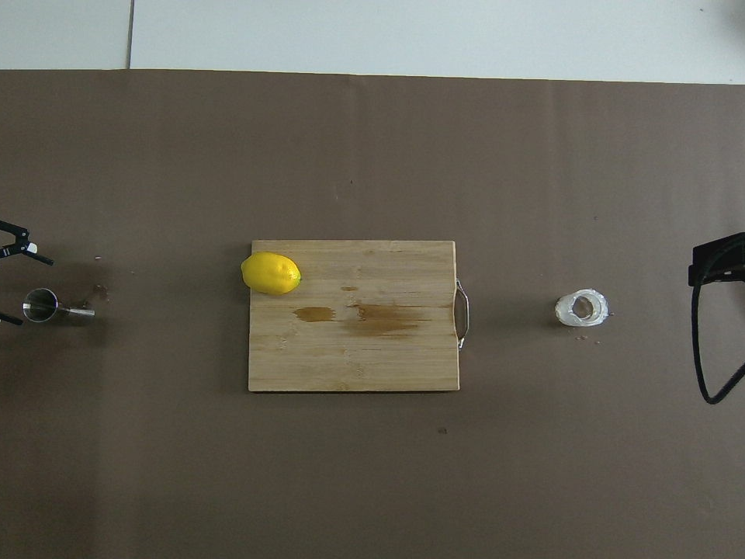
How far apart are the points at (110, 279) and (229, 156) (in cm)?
28.3
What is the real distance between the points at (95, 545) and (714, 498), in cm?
96.8
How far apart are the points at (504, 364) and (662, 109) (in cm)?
53.1
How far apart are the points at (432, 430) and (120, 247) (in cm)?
59.3
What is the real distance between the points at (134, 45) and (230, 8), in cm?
18.2
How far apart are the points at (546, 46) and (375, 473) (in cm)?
79.2
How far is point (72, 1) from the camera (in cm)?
94.7
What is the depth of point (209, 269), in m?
0.883
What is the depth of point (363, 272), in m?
0.863
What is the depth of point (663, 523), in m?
0.833
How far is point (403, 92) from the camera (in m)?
0.930
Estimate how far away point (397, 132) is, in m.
0.924
